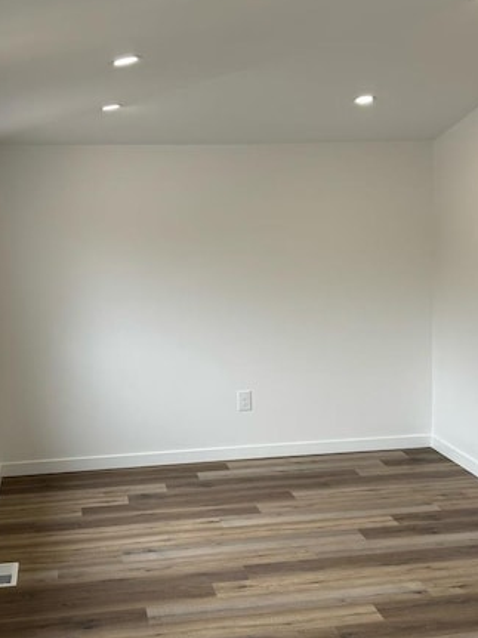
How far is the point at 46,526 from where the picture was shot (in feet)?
15.5

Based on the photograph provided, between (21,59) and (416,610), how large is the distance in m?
2.72

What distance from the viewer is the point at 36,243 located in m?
5.59

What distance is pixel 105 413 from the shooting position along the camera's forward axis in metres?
5.80

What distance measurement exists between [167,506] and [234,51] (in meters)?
2.64

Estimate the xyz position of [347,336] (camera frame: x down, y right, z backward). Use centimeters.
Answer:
(13, 77, -603)

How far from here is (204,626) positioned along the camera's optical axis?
3.48 metres

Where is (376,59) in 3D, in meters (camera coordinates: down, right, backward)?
(-1.26, 0.67, -4.18)

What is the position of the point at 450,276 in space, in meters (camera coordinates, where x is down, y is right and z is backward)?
(-0.29, 1.44, -5.77)

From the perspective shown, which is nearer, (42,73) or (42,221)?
(42,73)

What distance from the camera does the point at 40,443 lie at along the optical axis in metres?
5.74

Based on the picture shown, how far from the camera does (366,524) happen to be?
183 inches

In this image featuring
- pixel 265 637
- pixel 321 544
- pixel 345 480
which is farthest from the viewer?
pixel 345 480

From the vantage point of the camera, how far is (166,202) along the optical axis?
5.73 m

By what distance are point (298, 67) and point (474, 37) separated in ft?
2.75

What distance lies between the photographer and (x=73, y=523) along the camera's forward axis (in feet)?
15.6

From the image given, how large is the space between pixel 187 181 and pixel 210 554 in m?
2.58

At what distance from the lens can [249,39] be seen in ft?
11.7

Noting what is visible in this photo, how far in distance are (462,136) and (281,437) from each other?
2.38 meters

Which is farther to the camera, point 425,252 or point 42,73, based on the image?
point 425,252

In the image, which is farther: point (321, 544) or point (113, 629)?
point (321, 544)

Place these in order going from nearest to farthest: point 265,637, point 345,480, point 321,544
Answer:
point 265,637 → point 321,544 → point 345,480

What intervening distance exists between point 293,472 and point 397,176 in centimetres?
218
